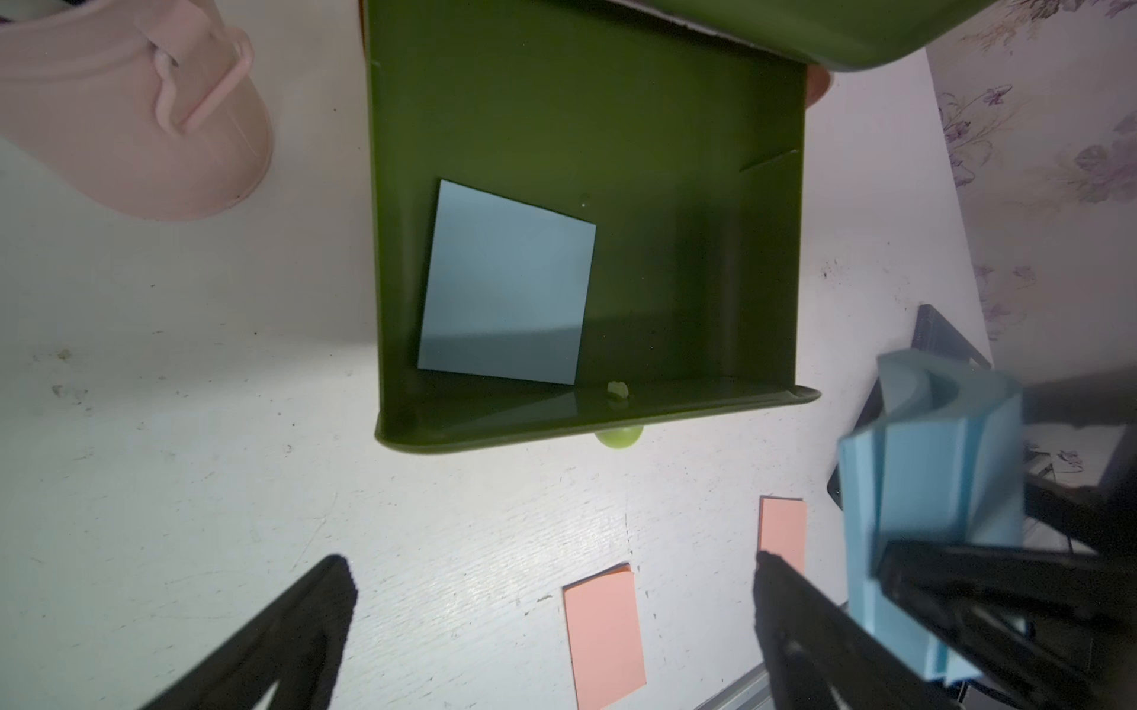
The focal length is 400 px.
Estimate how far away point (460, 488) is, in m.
0.240
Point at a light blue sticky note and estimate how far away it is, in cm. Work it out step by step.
Position in the image: (507, 285)
Opposite edges: (427, 274), (587, 295)
Span in pixels = √((587 - 427)² + (295 - 274)²) = 161 px
True span ≈ 7.6 cm
Distance from the camera = focal length × true span / span in pixels = 400 × 7.6 / 161 = 18.9 cm
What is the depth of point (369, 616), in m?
0.216
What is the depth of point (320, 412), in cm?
21.5
